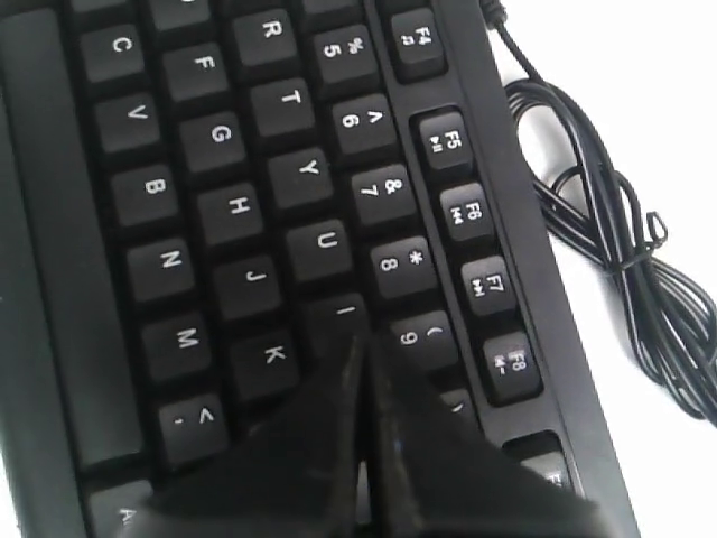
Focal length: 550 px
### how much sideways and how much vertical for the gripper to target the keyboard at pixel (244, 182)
left 29 mm, up 40 mm

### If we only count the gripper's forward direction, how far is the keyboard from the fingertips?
35 mm

